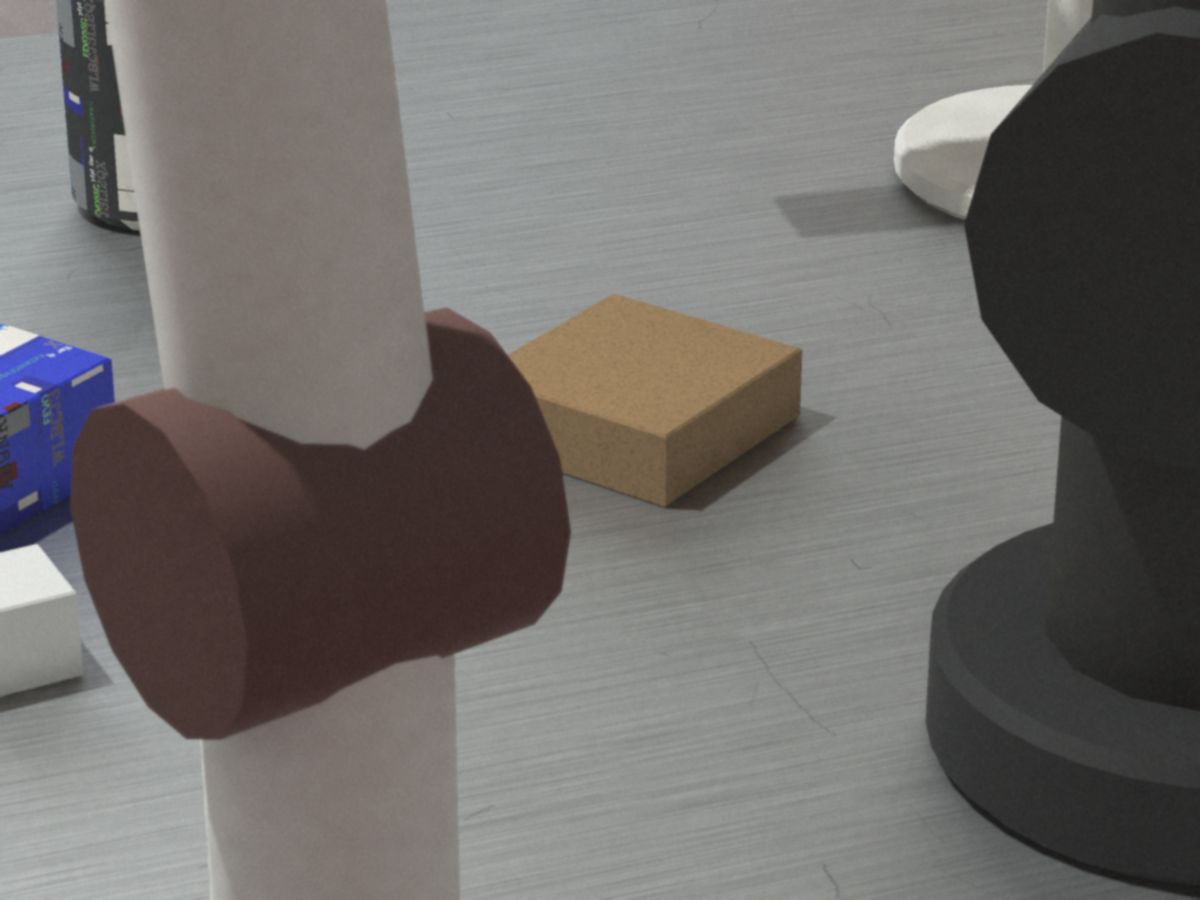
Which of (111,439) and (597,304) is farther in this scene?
(597,304)

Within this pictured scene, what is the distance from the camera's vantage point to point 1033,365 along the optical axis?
757 mm

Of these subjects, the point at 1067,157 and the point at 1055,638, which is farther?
the point at 1055,638

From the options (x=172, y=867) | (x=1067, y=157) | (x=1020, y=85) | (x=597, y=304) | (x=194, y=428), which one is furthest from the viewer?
(x=1020, y=85)

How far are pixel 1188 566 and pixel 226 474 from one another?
315mm

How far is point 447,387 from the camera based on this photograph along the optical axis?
0.576 meters

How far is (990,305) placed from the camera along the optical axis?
0.755 m

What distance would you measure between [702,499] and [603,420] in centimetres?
3.9

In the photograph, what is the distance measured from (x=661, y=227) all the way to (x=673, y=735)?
346 mm

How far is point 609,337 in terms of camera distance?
3.348 feet

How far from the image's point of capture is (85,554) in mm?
594

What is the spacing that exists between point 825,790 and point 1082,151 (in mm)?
194

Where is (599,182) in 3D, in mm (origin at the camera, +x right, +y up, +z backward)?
(0, 101, -1202)

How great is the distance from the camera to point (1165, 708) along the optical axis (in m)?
0.801

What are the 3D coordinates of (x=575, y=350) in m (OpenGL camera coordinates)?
(-0.008, 0.032, -1.012)

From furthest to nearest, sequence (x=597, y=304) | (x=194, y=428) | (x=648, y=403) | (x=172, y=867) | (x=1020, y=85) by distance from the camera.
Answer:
1. (x=1020, y=85)
2. (x=597, y=304)
3. (x=648, y=403)
4. (x=172, y=867)
5. (x=194, y=428)

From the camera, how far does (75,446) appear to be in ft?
1.915

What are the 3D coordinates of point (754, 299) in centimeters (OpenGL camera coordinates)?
(5.4, 5.2, -110.7)

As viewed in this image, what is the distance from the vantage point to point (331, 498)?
0.556m

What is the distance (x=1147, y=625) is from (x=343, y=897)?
273mm

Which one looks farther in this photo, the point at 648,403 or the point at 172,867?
the point at 648,403

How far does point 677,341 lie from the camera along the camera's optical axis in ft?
3.340

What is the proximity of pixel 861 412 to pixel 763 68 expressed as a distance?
31.8 centimetres
